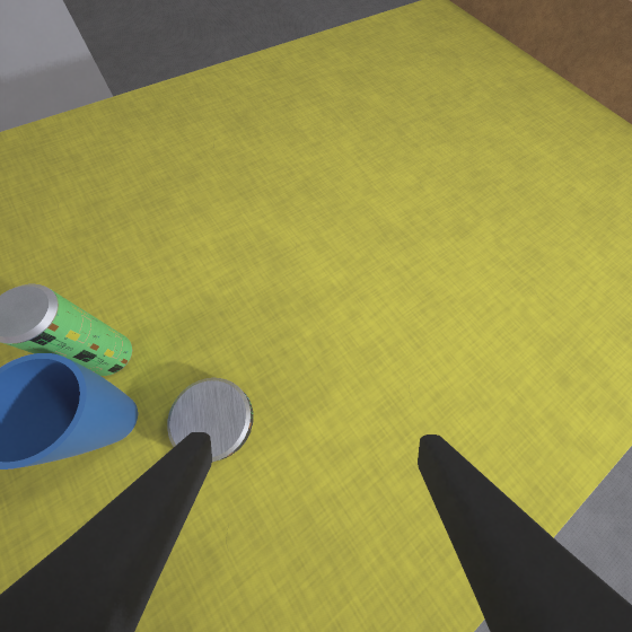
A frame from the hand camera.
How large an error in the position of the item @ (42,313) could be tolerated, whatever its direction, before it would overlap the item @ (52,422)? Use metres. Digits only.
0.008
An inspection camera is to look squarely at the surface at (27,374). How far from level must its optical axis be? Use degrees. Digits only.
4
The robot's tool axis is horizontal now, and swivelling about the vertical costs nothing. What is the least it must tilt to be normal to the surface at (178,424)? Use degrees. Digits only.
90
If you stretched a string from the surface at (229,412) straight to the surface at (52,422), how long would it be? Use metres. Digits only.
0.165
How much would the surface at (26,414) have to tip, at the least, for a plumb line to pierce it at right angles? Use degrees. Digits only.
83
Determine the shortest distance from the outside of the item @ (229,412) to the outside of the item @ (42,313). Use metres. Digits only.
0.085
